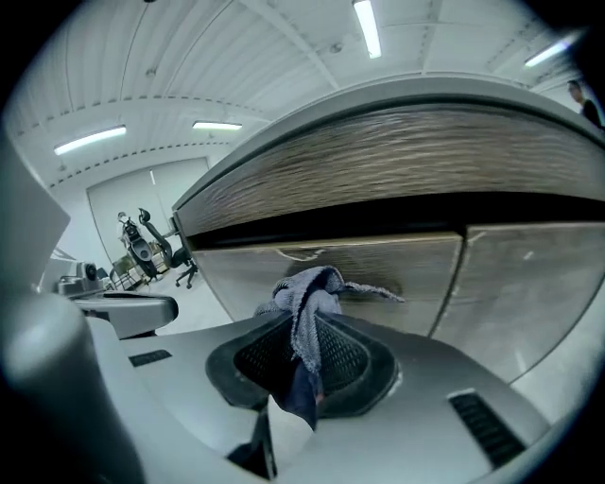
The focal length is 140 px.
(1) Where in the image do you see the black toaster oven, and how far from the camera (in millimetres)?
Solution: There isn't a black toaster oven in this view.
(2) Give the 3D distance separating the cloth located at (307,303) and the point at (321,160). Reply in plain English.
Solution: approx 97 mm
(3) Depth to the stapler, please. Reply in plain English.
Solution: There isn't a stapler in this view.
